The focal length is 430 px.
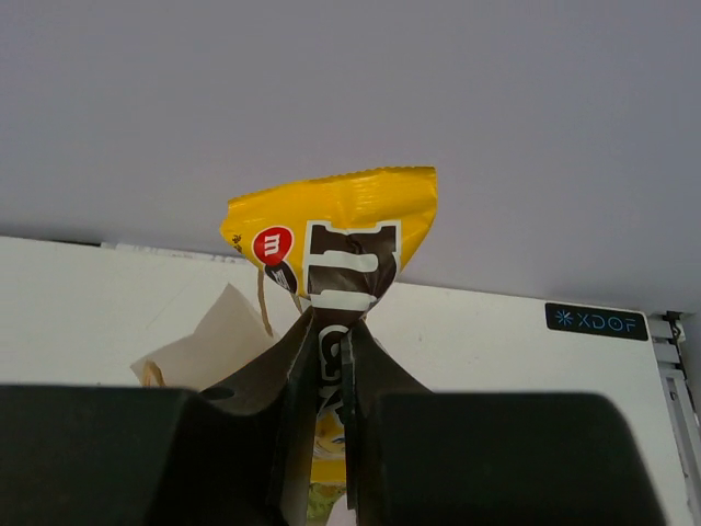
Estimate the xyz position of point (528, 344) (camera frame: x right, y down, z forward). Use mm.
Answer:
(196, 83, 470)

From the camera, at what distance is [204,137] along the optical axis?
0.378m

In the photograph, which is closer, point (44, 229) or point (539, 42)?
point (539, 42)

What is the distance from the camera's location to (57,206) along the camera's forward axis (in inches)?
19.84

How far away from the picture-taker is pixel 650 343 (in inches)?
18.52

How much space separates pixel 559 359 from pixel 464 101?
303 millimetres

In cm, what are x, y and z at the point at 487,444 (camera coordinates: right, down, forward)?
(1.0, 1.3, 3.1)

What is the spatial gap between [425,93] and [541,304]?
0.303 meters

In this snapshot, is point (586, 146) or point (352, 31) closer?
point (352, 31)

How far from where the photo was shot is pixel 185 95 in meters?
0.341

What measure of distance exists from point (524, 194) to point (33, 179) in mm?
510

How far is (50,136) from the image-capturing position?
0.403 m

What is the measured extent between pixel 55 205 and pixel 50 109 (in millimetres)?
169

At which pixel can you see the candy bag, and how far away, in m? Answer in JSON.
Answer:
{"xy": [340, 236], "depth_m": 0.123}

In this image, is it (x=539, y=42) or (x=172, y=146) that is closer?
(x=539, y=42)

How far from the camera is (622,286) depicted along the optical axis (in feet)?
1.548

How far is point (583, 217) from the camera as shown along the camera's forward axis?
392mm

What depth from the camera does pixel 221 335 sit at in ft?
1.583
